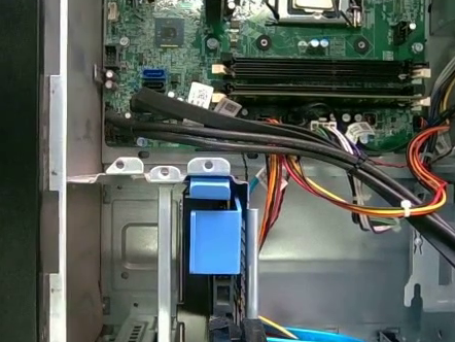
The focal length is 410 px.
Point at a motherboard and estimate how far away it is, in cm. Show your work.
Location: (268, 13)
Edges: (104, 31), (424, 31)
Size in pixels = 424 - 104 = 320 px
Real size ≈ 24.8 cm
Distance from the camera = focal length × real size / size in pixels = 410 × 24.8 / 320 = 31.8 cm
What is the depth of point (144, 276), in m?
0.325
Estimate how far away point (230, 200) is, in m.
0.179
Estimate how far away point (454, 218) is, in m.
0.278
